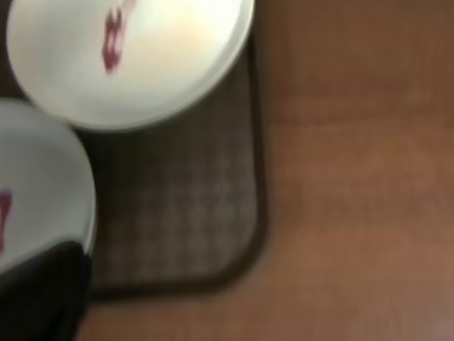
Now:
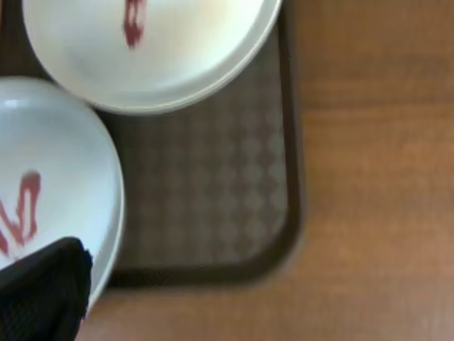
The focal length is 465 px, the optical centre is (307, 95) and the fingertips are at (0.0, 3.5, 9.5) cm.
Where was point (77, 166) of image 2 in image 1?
[51, 185]
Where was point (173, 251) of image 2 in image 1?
[143, 265]
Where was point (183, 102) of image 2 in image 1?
[156, 119]
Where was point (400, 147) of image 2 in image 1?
[364, 158]
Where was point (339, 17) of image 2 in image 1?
[304, 42]
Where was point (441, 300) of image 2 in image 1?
[408, 304]
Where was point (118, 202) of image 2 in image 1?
[89, 219]
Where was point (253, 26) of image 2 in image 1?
[223, 50]
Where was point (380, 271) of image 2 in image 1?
[348, 277]
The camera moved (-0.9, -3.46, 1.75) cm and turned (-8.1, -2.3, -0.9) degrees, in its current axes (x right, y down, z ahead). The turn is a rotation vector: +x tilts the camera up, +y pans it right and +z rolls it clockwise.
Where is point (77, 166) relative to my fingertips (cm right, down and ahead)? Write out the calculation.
In image 1: (51, 185)
Lens distortion: small
With the camera's turn undone = (51, 185) rotated by (8.1, 2.3, 0.9) degrees = (78, 113)
Parallax in y = 113 - 166 = -53 px
Pixels from centre = 113 - 95 = 18 px
Depth = (focal length * move down - pixels from centre * move ahead) / parallax = (465 * (-3.46) - 18 * 1.75) / (-53) = (-1608.9 - 31.5) / (-53) = -1640.4 / (-53) = 31.0 cm
Right of the camera = (x - centre x) * depth / focal length = (77 - 307) * 31.0 / 465 = -15.3 cm
Down from the camera = (y - centre y) * depth / focal length = (166 - 95) * 31.0 / 465 = 4.7 cm
From the fingertips = (right, down, depth) - fingertips = (-15.3, 4.7, 31.0) - (0.0, 3.5, 9.5) = (-15.3, 1.2, 21.5) cm
Is that point where the fingertips would close? no
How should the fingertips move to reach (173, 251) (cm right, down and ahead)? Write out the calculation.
In image 1: (143, 265)
Lens distortion: small
With the camera's turn undone = (143, 265) rotated by (8.1, 2.3, 0.9) degrees = (168, 190)
Parallax in y = 190 - 251 = -61 px
Pixels from centre = 190 - 95 = 95 px
Depth = (focal length * move down - pixels from centre * move ahead) / parallax = (465 * (-3.46) - 95 * 1.75) / (-61) = (-1608.9 - 166.25) / (-61) = -1775.15 / (-61) = 29.1 cm
Right of the camera = (x - centre x) * depth / focal length = (173 - 307) * 29.1 / 465 = -8.4 cm
Down from the camera = (y - centre y) * depth / focal length = (251 - 95) * 29.1 / 465 = 9.8 cm
From the fingertips = (right, down, depth) - fingertips = (-8.4, 9.8, 29.1) - (0.0, 3.5, 9.5) = (-8.4, 6.3, 19.6) cm
Is that point where the fingertips would close? no
